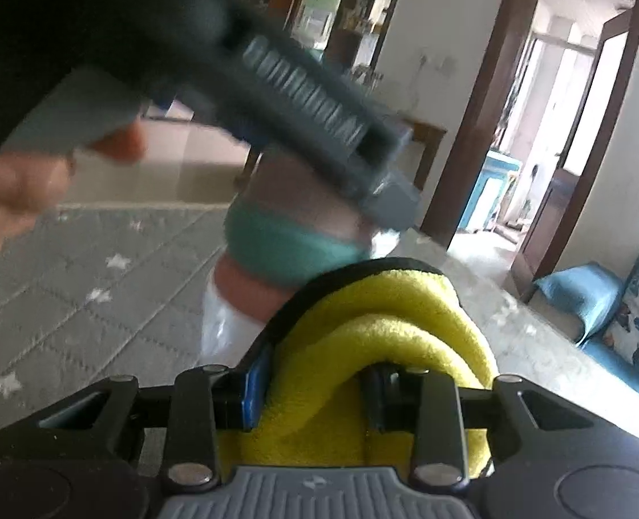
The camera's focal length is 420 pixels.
200 in — is pixel <440, 217> closer than that to the camera? Answer yes or no.

yes

depth of pixel <535, 249>
Use inches. Leave out the unit.

109.9

Where along the depth axis is pixel <57, 377>, counting from the camera, in inches? Leave out the unit.

10.0

